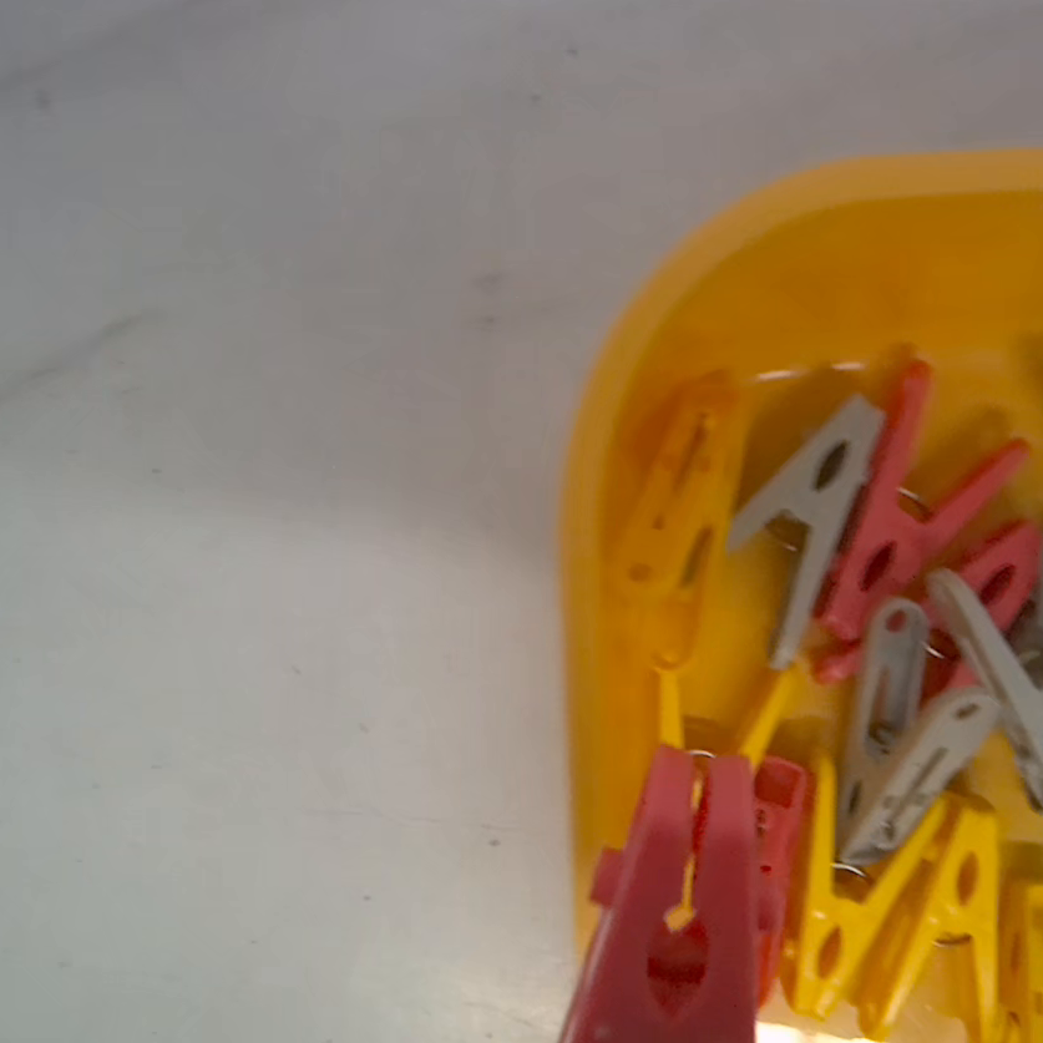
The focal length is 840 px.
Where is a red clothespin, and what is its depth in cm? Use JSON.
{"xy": [668, 983], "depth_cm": 8.8}
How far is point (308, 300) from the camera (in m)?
0.174
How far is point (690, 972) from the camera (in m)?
0.088
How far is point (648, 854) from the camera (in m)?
0.087
